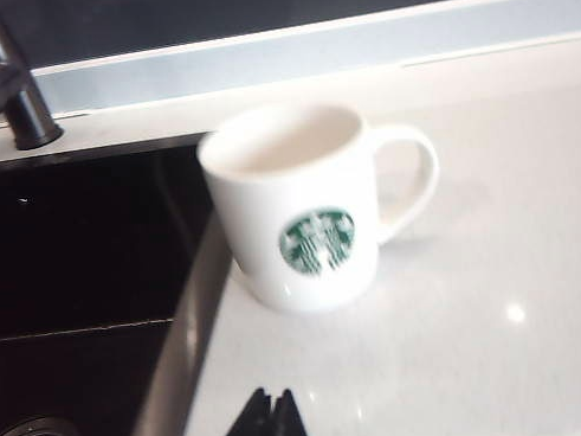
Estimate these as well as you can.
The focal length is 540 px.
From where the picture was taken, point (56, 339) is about 606mm away.
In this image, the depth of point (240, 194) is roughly 245mm.
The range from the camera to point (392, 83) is 526mm.
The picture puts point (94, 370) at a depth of 555mm.
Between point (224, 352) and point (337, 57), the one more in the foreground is point (224, 352).
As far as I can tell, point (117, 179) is 511mm from the camera.
